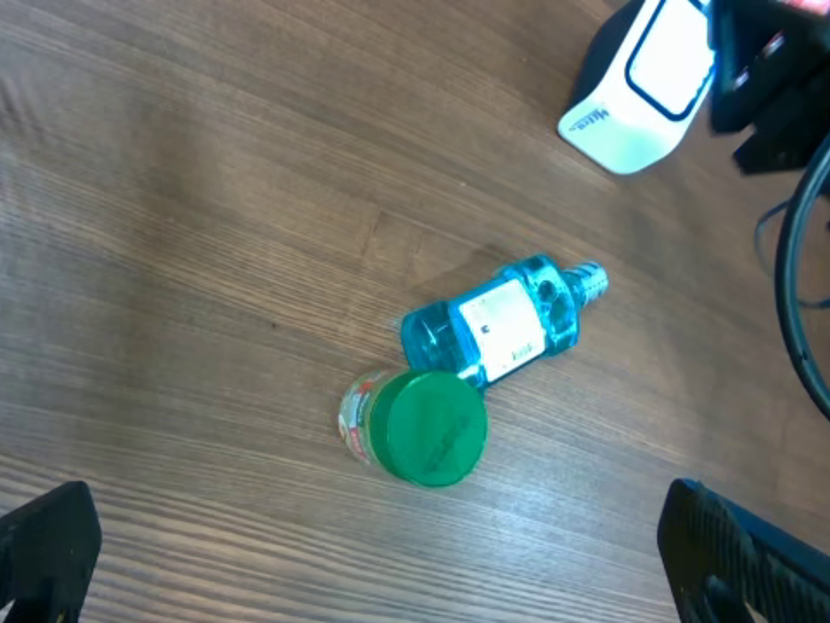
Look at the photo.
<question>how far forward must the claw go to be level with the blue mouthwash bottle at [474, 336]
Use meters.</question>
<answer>0.271 meters</answer>
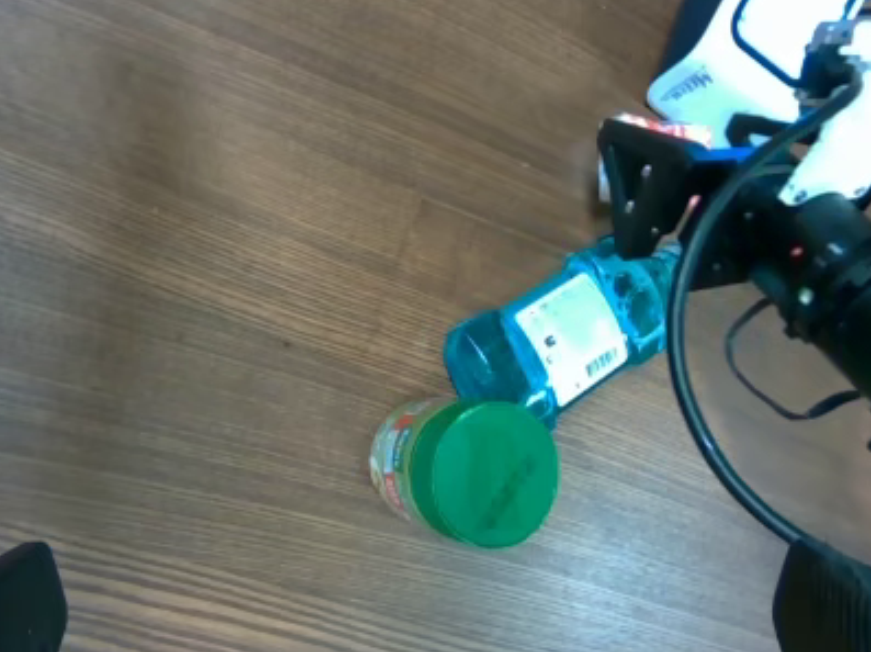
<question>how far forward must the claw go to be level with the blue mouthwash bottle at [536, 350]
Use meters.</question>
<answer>0.272 meters</answer>
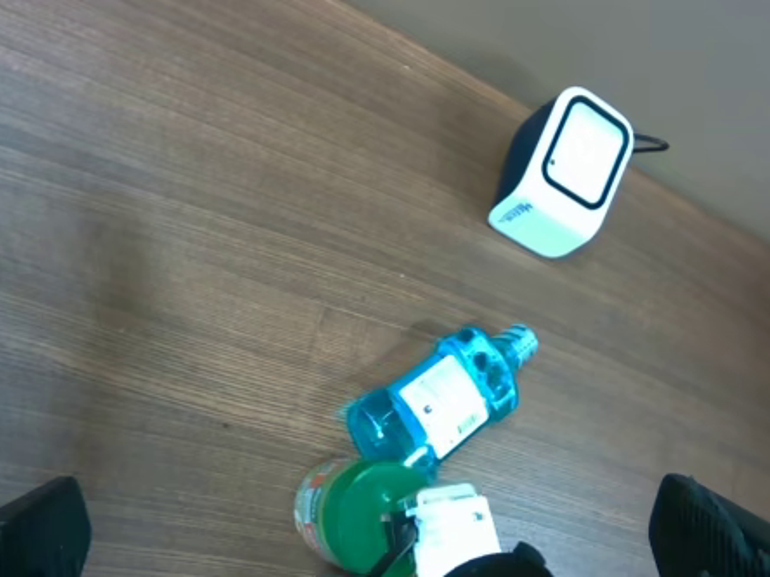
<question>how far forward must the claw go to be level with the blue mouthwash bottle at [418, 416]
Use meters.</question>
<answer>0.257 meters</answer>
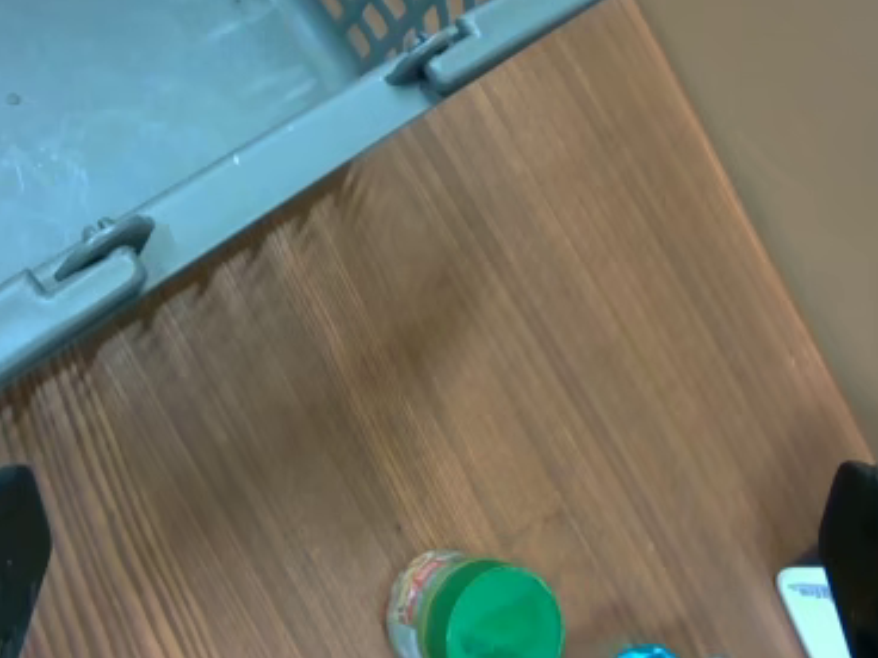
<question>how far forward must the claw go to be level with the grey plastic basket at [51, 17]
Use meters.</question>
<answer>0.357 meters</answer>
